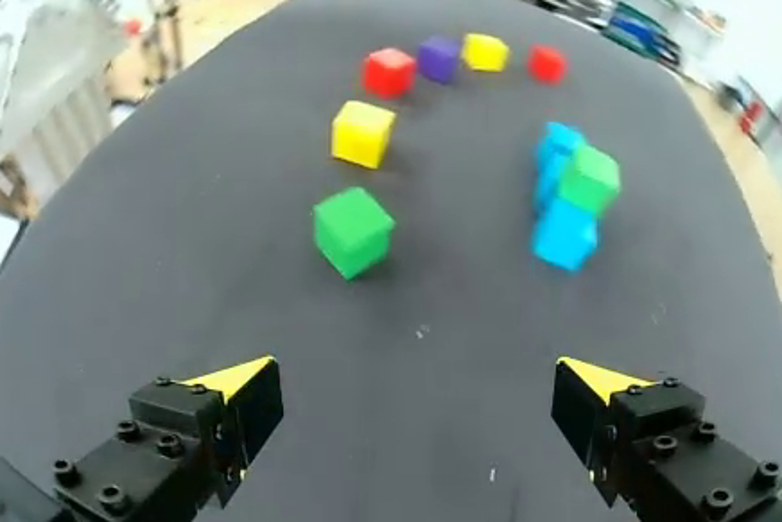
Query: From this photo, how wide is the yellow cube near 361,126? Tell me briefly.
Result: Looks like 38 millimeters.
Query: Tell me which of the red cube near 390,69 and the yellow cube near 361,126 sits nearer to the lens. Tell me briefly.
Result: The yellow cube is the nearer one.
